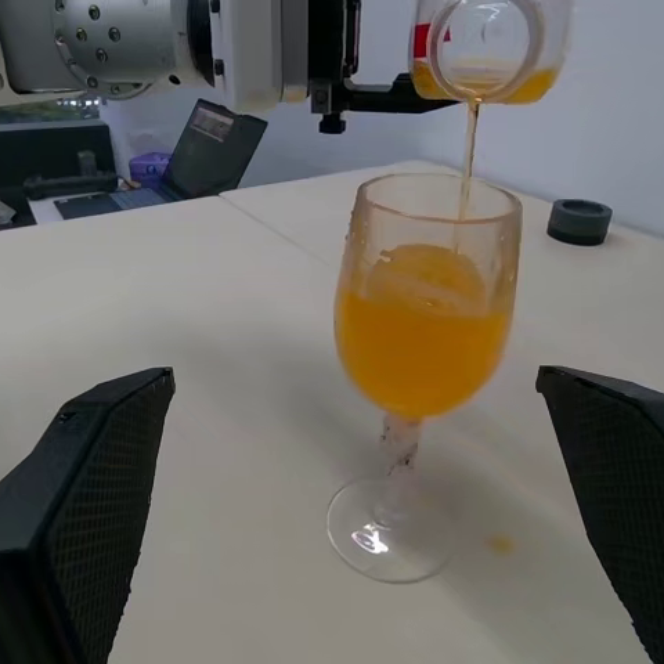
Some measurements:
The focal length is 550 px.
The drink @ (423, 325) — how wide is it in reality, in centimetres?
6.7cm
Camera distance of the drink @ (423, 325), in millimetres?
195mm
